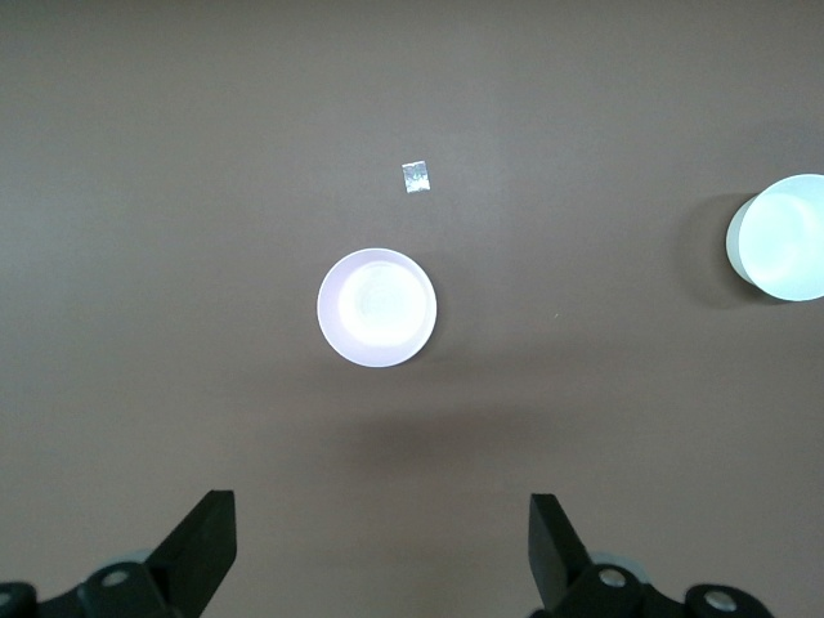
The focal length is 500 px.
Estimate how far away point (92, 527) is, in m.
0.60
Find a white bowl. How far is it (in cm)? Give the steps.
Location: (376, 296)
Endpoints: (317, 307), (435, 307)
Apparent size = 435 - 317 = 118 px
True size ≈ 12.5 cm
Distance from the camera = focal length × true size / apparent size = 500 × 12.5 / 118 = 53.0 cm
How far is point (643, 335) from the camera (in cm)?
53.5
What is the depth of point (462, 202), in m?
0.53
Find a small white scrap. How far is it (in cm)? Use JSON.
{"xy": [416, 174], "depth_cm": 52.3}
